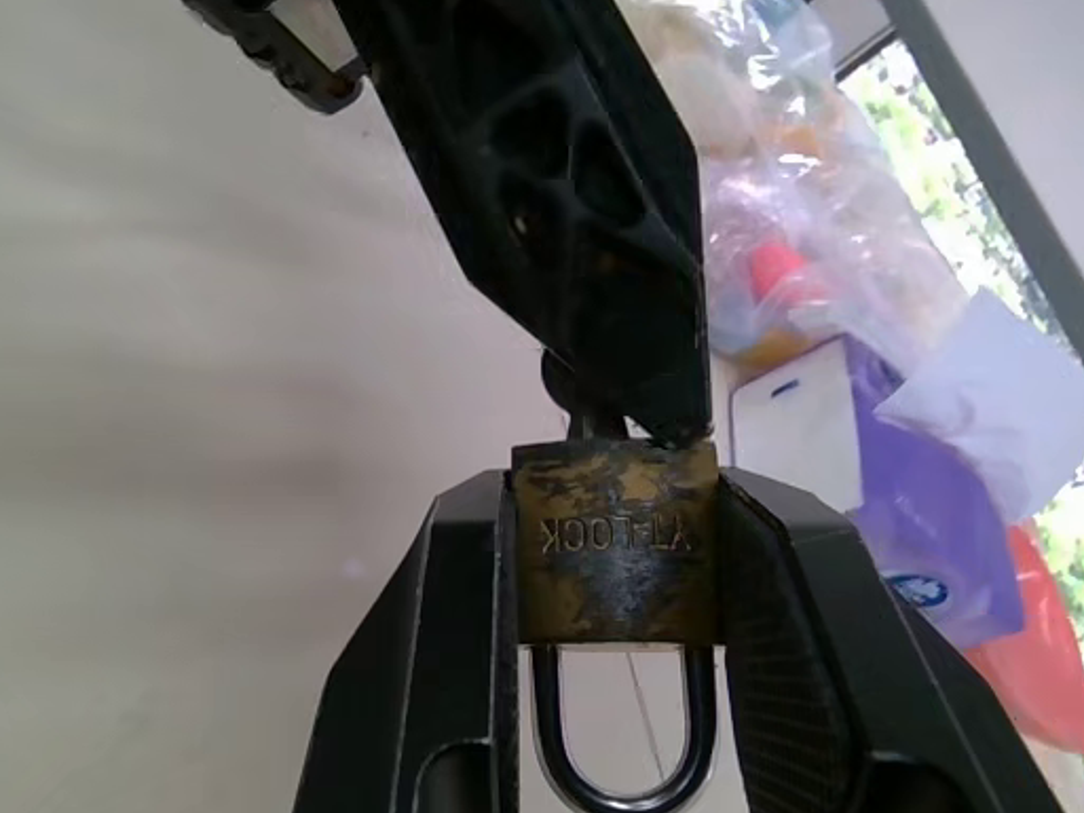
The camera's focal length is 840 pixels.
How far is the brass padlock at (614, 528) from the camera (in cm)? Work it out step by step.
Real size ≈ 2.2 cm
Endpoints: (614, 440), (614, 643)
Apparent size = 643 - 440 = 203 px
Distance from the camera = focal length * real size / apparent size = 840 * 2.2 / 203 = 9.1 cm
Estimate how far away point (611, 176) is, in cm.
9.0
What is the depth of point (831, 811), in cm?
6.0
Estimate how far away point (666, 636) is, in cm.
8.8
